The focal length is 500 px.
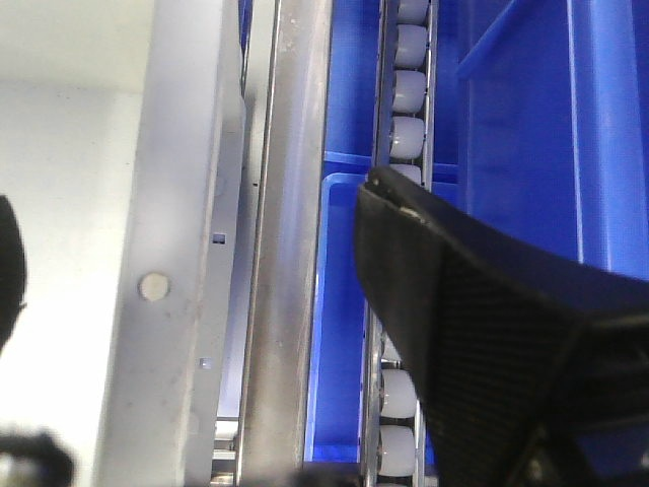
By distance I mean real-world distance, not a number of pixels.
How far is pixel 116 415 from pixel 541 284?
0.354 ft

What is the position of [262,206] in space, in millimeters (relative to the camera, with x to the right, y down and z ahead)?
(-35, -12, 301)

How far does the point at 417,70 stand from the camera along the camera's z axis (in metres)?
0.369

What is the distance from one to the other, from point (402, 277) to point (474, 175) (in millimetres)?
213

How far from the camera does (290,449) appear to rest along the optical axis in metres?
0.270

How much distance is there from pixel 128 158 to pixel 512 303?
304mm

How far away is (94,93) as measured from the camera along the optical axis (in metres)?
0.328

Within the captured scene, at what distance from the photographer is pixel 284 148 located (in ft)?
1.014

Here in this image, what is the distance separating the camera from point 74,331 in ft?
0.999

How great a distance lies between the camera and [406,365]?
10.6cm

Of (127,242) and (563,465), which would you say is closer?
(563,465)

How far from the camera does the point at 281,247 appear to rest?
29.8cm

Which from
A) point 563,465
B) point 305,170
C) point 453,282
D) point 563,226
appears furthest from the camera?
point 305,170

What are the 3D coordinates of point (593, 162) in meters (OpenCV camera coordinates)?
(0.092, -0.021, 0.170)

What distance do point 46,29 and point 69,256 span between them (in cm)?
13.1

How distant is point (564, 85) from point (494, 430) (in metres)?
0.153

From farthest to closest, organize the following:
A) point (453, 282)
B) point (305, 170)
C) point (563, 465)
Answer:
point (305, 170) > point (453, 282) > point (563, 465)

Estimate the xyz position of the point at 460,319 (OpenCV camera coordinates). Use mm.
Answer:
(23, 15, 83)

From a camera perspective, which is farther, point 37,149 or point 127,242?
point 37,149

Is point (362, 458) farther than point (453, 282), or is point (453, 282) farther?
point (362, 458)

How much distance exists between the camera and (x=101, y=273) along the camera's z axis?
312mm

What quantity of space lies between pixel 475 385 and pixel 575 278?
22 millimetres

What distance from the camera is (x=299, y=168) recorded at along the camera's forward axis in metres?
0.308
